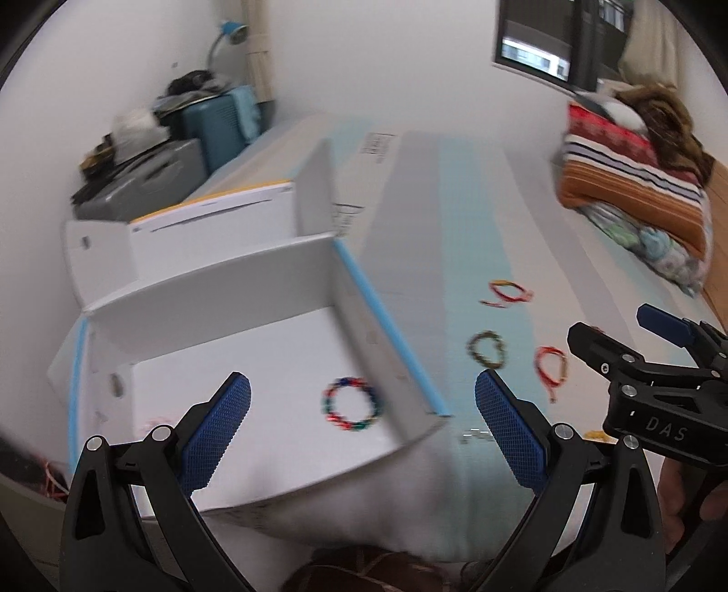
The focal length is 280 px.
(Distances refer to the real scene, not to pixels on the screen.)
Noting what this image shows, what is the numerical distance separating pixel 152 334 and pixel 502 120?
137.5 cm

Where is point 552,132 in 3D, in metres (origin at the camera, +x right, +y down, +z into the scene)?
(0.871, -0.764, 0.886)

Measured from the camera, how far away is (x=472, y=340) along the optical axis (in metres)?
0.366

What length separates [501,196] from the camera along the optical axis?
73.5cm

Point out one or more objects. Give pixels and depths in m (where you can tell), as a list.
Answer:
- red cord bracelet [552,368]
- multicoloured bead bracelet [353,403]
- red-yellow cord bracelet [508,293]
- open white box [228,283]: 0.291 m
- dark green-brown bracelet [487,349]

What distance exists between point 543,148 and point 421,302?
1.163 metres

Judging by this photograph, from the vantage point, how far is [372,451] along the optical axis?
0.870ft

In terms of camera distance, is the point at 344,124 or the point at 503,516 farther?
the point at 344,124

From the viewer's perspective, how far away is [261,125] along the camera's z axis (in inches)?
41.84

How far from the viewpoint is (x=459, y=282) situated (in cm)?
45.0

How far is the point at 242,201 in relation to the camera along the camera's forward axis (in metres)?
0.459

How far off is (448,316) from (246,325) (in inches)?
11.16

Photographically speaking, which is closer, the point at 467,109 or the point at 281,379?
the point at 281,379

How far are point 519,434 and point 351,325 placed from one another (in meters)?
0.279

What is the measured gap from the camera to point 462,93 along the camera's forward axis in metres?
0.893

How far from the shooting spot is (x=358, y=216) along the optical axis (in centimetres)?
58.7

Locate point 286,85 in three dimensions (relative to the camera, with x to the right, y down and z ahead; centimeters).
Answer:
(-34.3, -97.1, 96.4)

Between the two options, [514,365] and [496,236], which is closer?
[514,365]
